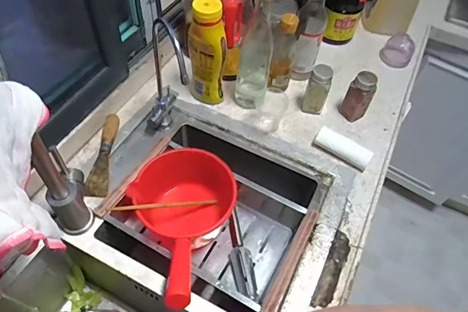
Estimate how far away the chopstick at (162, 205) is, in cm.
65.2
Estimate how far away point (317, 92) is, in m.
0.787
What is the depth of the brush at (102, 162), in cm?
70.6
